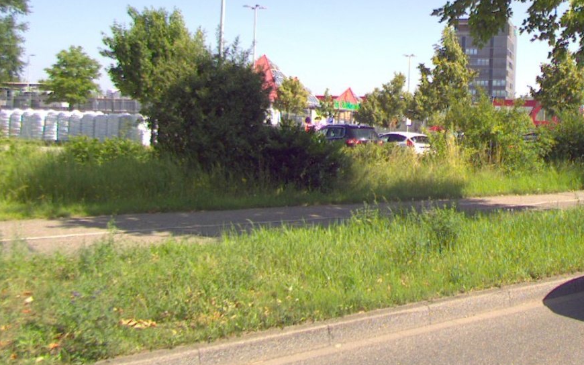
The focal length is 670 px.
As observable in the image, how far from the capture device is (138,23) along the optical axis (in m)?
34.4

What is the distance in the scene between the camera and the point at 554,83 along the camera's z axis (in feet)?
103

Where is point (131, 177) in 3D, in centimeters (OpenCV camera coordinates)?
(-311, -12, 1391)

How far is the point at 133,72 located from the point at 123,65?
2.03 ft

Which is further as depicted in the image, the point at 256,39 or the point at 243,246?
the point at 256,39

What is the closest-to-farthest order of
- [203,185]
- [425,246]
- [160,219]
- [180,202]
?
[425,246]
[160,219]
[180,202]
[203,185]

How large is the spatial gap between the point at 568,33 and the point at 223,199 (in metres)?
8.13

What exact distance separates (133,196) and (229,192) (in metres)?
2.05

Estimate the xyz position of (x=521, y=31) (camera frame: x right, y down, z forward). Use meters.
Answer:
(4.66, -2.96, 12.93)

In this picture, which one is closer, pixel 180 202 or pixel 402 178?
pixel 180 202

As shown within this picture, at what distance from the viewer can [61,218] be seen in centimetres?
1165

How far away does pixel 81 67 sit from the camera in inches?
2369

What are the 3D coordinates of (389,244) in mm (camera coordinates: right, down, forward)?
(1136, 691, 7643)

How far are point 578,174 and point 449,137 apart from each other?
13.9ft

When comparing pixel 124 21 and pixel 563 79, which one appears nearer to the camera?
pixel 563 79

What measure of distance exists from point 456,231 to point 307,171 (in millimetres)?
8240

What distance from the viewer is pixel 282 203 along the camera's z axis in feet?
45.6

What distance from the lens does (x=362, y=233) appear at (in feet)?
26.9

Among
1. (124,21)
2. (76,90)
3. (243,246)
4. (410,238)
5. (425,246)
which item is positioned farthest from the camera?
(76,90)

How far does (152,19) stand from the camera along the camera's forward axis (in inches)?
1397

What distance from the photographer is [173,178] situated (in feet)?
46.4

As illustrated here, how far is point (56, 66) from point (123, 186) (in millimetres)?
49927

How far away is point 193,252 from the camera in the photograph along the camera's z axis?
7.60 m
